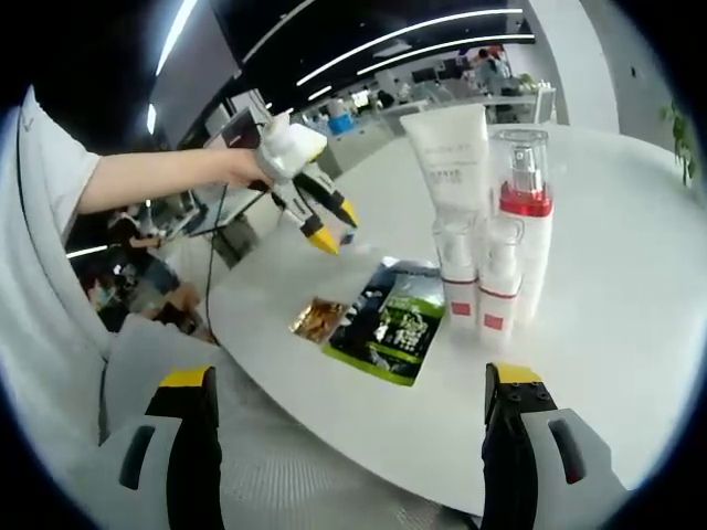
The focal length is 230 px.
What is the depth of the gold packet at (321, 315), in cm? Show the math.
Physical span: about 5.9 cm
Edge pixels: (304, 337), (332, 303)
Span in pixels = sqrt((332 - 304)^2 + (337 - 303)^2) = 44 px
Distance from the camera = focal length * physical span / span in pixels = 230 * 5.9 / 44 = 30.8 cm
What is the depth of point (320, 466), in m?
0.149
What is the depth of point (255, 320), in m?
0.356
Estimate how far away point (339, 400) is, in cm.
19.9
